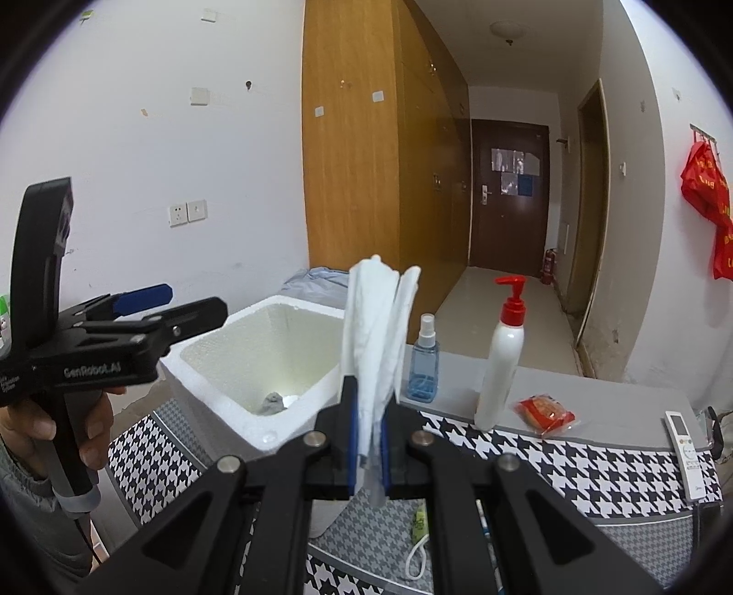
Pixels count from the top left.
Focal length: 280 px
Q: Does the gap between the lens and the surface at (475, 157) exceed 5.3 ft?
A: yes
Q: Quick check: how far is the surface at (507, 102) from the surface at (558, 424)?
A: roughly 12.9 ft
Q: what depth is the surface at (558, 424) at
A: roughly 0.9 ft
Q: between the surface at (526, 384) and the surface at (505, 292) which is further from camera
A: the surface at (505, 292)
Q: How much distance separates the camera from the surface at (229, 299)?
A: roughly 4.0 ft
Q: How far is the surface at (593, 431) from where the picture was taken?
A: roughly 0.9 ft
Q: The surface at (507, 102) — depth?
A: roughly 8.2 ft
